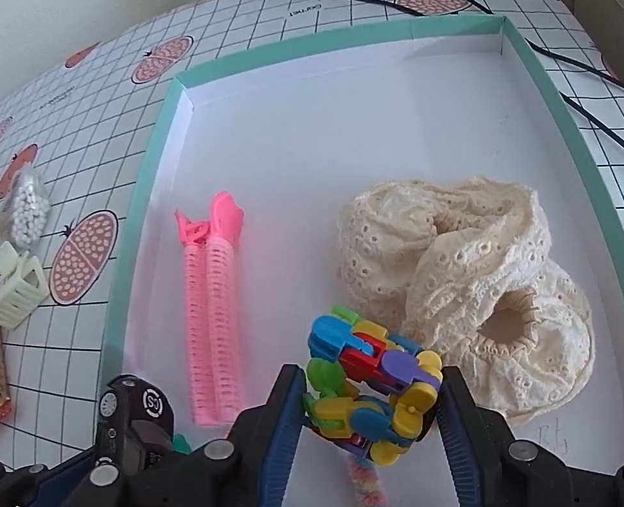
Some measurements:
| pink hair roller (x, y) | [214, 320] |
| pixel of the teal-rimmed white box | [552, 88] |
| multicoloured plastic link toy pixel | [359, 352] |
